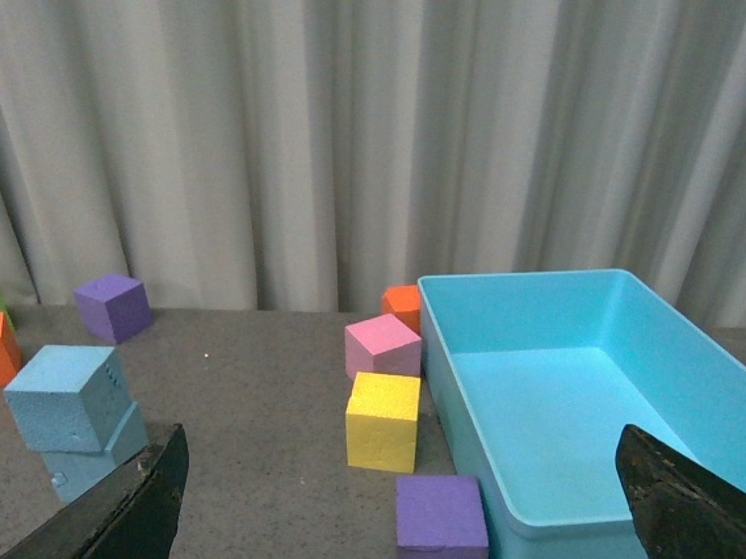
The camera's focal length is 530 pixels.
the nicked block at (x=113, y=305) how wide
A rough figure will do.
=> roughly 3 inches
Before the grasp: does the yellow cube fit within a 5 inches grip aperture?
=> yep
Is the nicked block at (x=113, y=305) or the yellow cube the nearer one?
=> I'd say the yellow cube.
